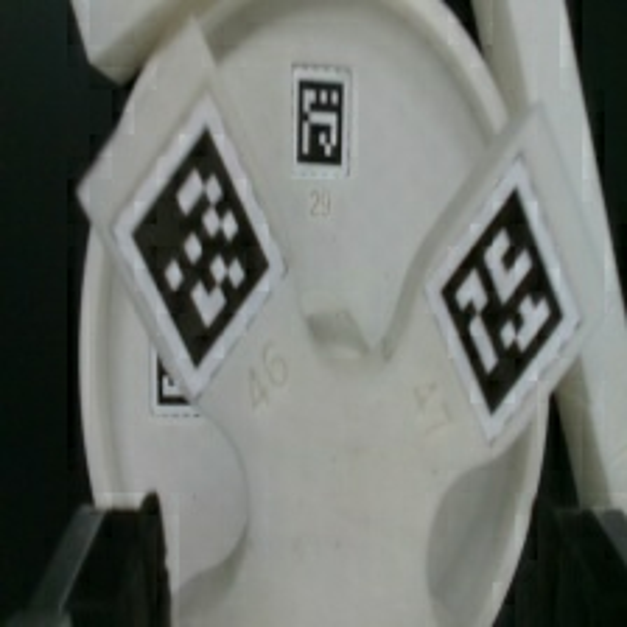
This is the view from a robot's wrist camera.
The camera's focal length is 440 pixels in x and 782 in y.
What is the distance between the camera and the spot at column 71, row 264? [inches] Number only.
7.8
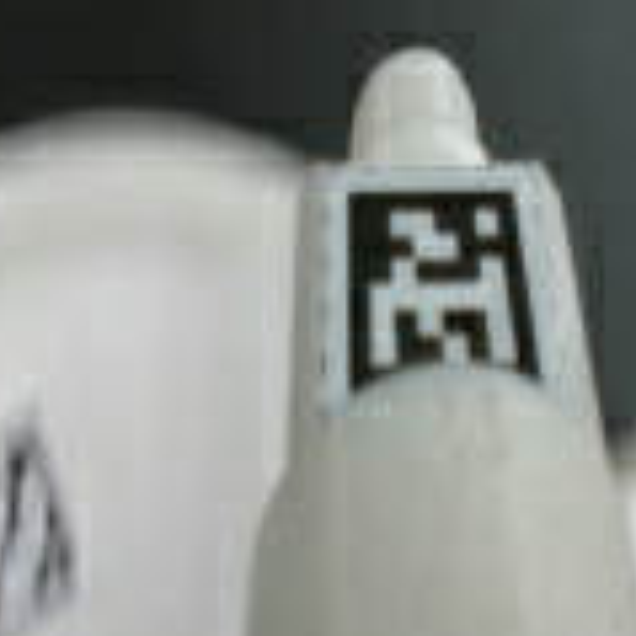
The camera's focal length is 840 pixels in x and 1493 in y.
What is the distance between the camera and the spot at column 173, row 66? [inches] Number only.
7.0
